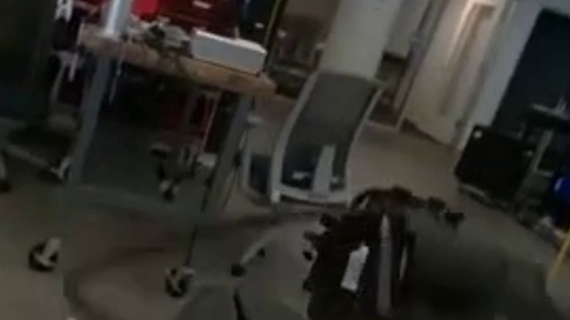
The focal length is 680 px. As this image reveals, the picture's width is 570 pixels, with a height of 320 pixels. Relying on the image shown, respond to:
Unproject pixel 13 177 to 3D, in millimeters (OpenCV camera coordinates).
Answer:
(-1440, 91, 3441)

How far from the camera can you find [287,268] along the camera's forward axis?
3.64m

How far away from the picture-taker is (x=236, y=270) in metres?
3.29

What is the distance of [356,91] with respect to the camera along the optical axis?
3.27 metres

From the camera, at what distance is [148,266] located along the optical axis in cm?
303.4

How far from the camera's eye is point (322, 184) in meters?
3.35

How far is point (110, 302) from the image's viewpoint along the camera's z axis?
260.2cm

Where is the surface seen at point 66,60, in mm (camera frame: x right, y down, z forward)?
(-1152, -529, 3477)

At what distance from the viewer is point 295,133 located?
3183mm

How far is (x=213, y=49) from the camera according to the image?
2616 millimetres

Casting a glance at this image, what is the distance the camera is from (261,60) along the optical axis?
2.67 meters

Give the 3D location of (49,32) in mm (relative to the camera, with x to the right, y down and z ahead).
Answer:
(-1208, -656, 3376)
